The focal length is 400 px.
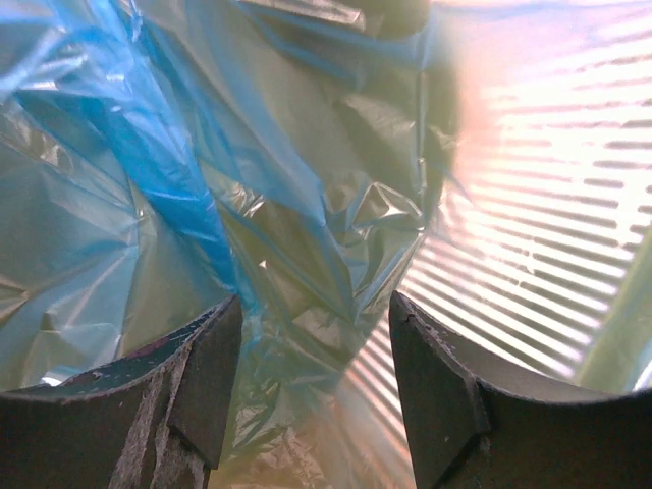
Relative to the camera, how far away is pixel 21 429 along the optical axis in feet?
0.140

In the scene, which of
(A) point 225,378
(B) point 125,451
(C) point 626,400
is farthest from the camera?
(A) point 225,378

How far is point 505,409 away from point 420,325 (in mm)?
51

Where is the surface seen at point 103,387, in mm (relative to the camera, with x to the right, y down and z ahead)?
(-38, 24, 67)

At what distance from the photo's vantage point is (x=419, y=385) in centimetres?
10.5

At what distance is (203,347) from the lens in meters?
0.097

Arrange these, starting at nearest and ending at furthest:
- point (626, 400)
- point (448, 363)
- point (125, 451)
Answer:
point (626, 400)
point (125, 451)
point (448, 363)

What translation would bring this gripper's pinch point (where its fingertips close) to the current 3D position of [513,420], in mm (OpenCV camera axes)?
(30, 4, -94)

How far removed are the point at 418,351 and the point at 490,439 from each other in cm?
4.4

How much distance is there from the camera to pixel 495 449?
6.2cm

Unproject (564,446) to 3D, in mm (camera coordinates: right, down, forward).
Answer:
(30, 25, 49)

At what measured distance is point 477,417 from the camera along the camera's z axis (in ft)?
0.223

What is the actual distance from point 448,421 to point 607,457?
42 millimetres

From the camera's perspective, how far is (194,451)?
0.092m

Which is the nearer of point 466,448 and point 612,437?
point 612,437

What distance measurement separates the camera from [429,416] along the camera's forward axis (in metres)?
0.096

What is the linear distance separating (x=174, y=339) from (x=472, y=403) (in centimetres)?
6.9

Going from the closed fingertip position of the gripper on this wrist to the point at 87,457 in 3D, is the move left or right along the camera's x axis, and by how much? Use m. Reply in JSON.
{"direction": "left", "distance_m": 0.029}

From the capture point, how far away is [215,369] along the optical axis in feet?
0.356

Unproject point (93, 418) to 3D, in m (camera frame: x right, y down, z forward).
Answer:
(-0.030, 0.022, 0.050)

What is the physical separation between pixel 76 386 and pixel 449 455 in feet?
0.235

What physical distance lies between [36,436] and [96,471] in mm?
15

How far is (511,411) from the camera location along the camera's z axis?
0.185 feet

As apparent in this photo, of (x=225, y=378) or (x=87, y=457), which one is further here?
(x=225, y=378)

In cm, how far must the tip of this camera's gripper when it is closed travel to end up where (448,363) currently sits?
7.1
